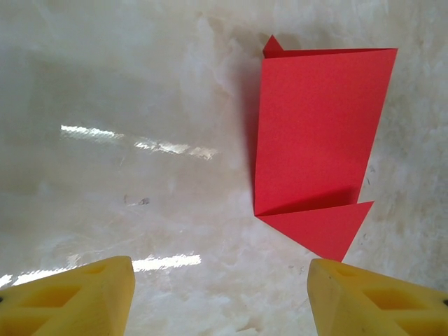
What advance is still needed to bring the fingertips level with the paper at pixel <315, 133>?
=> about 9.1 cm
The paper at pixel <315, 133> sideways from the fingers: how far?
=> 5.7 cm right
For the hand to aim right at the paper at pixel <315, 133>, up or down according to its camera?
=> up
